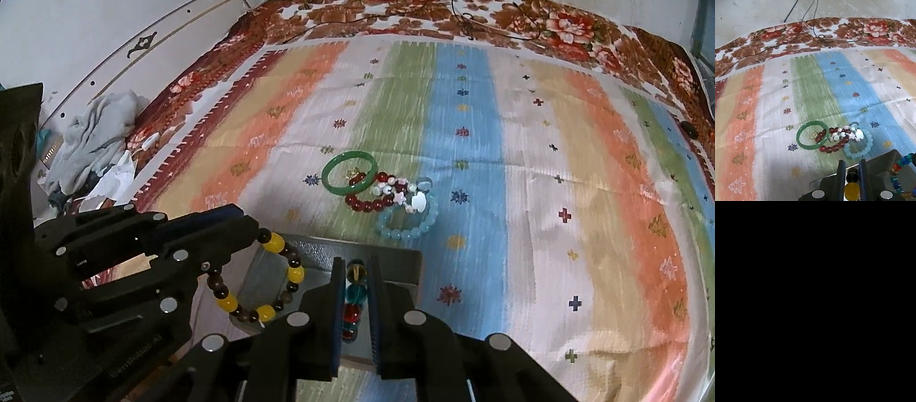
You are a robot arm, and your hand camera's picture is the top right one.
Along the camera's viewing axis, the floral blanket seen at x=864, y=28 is 88.4 centimetres out.
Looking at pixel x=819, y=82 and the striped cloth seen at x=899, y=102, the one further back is pixel x=819, y=82.
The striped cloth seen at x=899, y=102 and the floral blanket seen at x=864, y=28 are 68.5 centimetres apart.
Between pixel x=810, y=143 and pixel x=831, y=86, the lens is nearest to pixel x=810, y=143.
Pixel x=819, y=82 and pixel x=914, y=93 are 29.8 centimetres apart.
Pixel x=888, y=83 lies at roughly 45.4 centimetres from the camera.
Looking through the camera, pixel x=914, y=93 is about 41.1 centimetres away.
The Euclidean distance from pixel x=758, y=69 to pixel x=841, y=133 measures 48.9 centimetres.
